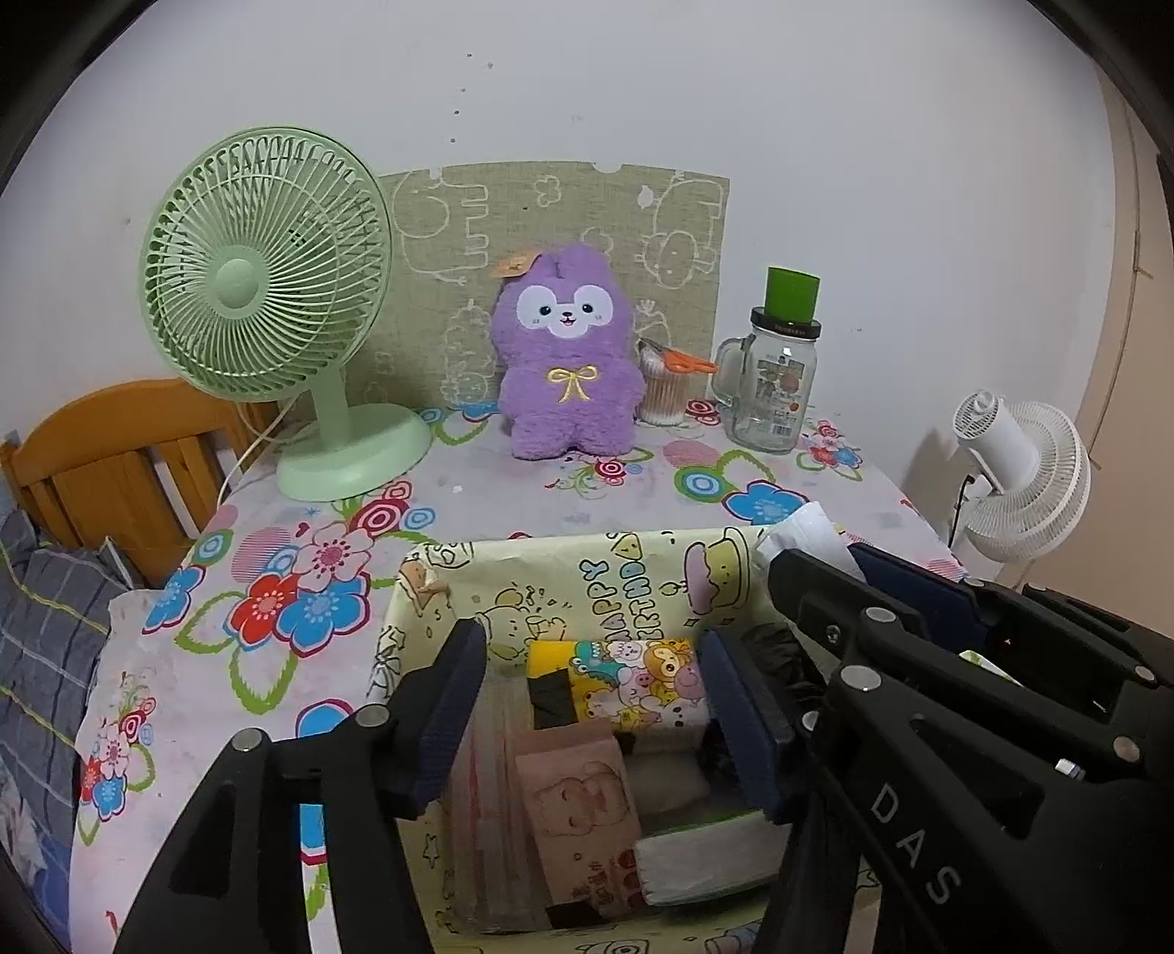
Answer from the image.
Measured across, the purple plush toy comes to 12.2 cm.
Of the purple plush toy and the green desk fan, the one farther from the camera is the purple plush toy.
